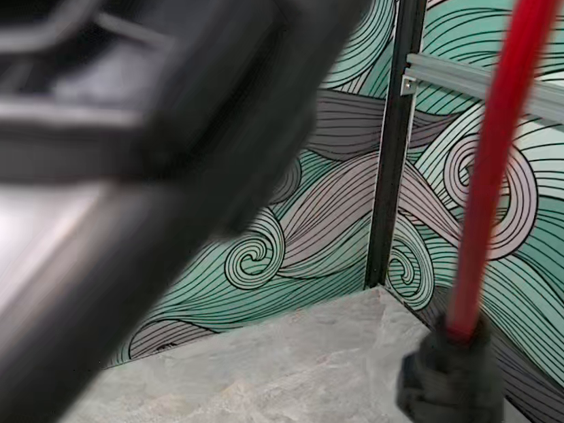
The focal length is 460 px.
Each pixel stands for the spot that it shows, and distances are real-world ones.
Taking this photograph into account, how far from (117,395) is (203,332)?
208mm

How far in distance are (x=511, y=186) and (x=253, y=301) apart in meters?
0.451

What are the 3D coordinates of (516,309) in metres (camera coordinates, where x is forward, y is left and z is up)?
(0.677, -0.329, -0.131)

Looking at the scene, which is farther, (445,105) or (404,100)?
(404,100)

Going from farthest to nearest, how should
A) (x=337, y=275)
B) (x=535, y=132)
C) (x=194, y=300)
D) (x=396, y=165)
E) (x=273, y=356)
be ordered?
1. (x=337, y=275)
2. (x=396, y=165)
3. (x=194, y=300)
4. (x=273, y=356)
5. (x=535, y=132)

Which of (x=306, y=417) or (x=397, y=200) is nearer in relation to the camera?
(x=306, y=417)

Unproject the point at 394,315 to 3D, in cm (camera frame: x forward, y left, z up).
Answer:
(82.8, -19.6, -17.5)

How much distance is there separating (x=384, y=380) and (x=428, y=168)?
0.328 m

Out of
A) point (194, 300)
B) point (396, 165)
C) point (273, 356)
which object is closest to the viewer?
point (273, 356)

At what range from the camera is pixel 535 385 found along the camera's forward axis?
2.175 feet

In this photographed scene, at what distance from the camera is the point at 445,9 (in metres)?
0.704

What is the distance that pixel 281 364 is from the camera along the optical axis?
715mm

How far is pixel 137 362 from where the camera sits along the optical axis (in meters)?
0.700

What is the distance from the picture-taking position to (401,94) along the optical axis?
780 millimetres

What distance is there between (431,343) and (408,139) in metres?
0.753

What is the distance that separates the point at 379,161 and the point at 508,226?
0.815 ft

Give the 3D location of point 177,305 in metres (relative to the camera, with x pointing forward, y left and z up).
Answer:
(0.773, 0.180, -0.153)

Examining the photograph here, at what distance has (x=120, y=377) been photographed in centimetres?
67.3

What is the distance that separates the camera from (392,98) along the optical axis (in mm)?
797

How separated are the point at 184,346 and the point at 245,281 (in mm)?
153

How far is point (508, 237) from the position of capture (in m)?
0.673

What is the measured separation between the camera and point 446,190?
76.1 cm

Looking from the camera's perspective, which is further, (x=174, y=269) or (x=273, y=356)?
(x=273, y=356)
